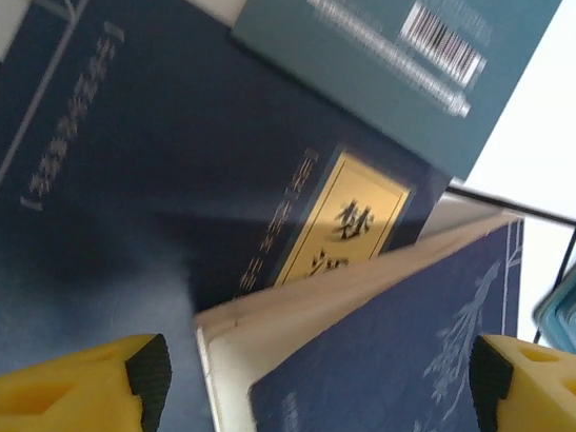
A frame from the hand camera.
- Which direction would be a mistaken instruction for sliding from the shiny gold label at (341, 227) over to the navy book at (136, 158) in this image, left or right?
= right
- If the photo were rotated a quarter turn clockwise, would the navy book at (136, 158) end up nearer the top or bottom?
= top
- In pixel coordinates with the origin at the top-left and y increasing downward, which has the smaller y value: the shiny gold label at (341, 227) or the navy book at (136, 158)?
= the navy book
